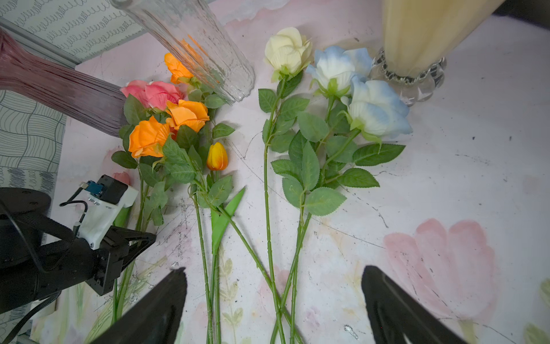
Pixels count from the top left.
the orange rose near 149,134 side relative to gripper (left/right): left
